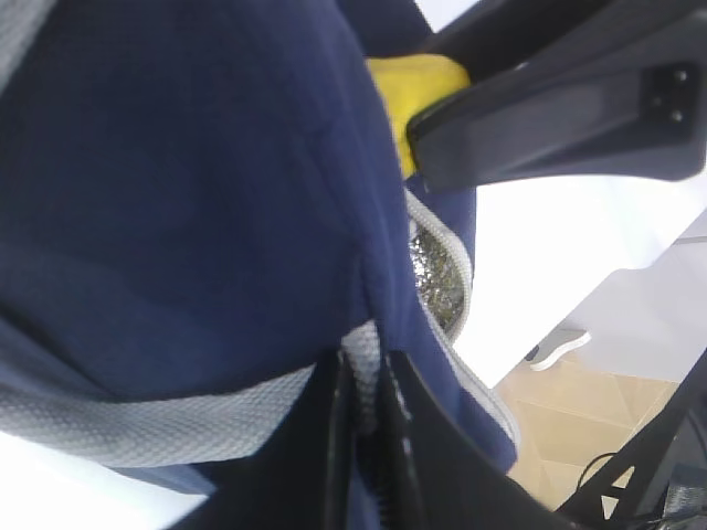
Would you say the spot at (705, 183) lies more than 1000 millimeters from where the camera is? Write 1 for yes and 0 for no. 0
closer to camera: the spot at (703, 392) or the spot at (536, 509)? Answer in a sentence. The spot at (536, 509) is closer to the camera.
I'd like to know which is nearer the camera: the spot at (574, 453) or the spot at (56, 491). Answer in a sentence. I'd say the spot at (56, 491).
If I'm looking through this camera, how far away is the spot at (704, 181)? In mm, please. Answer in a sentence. The depth is 604 millimeters.
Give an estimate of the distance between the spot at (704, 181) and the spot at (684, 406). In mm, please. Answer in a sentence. I'd say 244 millimeters.
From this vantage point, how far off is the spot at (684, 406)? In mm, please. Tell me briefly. Around 574 millimeters.
